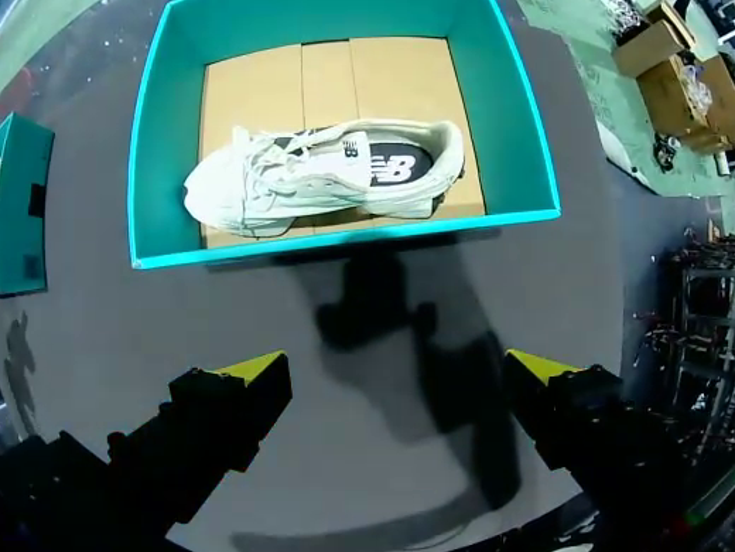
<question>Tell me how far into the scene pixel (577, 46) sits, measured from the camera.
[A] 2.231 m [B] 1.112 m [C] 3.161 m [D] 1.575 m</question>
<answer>B</answer>
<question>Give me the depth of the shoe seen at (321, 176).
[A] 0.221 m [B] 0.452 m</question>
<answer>A</answer>
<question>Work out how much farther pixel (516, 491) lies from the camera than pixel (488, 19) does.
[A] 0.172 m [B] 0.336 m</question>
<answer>A</answer>
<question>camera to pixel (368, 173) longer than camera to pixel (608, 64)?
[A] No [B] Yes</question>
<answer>A</answer>
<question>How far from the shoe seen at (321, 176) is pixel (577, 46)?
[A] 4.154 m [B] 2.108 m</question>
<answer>B</answer>
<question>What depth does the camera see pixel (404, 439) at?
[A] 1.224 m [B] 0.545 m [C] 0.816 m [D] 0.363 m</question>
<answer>D</answer>
